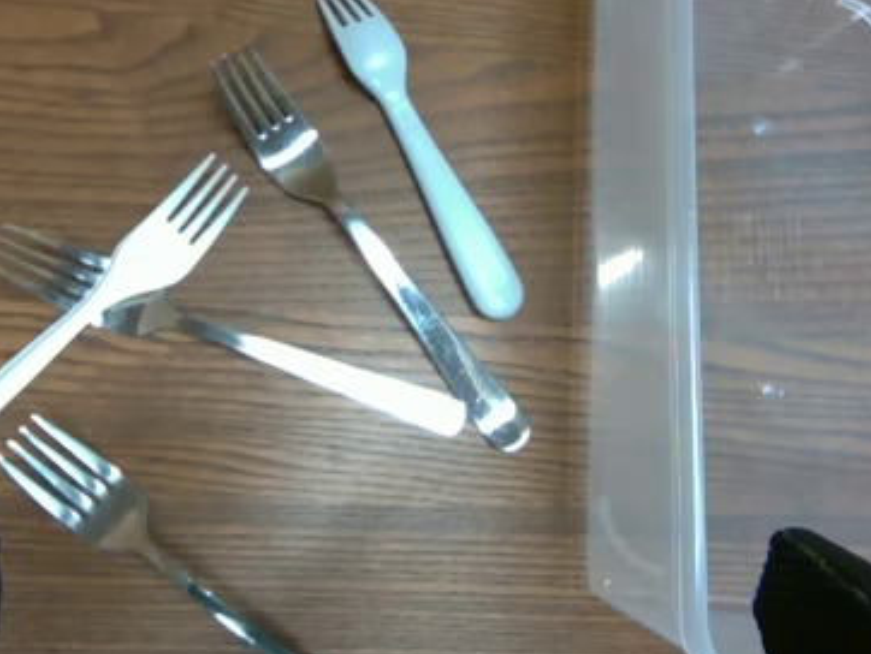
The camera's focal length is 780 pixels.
Is the metal fork seen at (275, 126) lost if only the left half of the frame is kept? -> No
Once the photo is flipped left to right, which side of the frame holds the metal fork seen at (275, 126), right or left? -> Right
